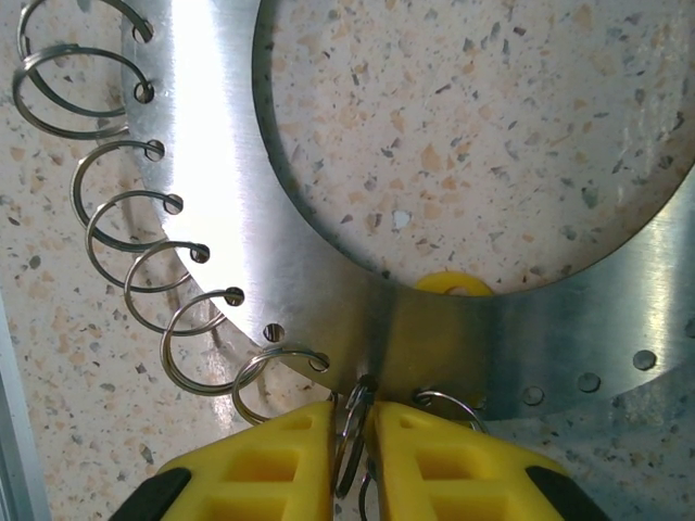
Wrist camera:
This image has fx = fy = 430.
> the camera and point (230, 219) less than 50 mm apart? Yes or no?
no
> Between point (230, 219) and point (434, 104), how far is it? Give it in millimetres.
around 49 mm
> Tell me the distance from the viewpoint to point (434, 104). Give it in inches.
around 3.4 in
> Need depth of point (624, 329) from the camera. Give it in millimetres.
around 87 mm
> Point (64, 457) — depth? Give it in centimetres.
around 10.8 cm
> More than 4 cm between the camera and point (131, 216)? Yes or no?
yes
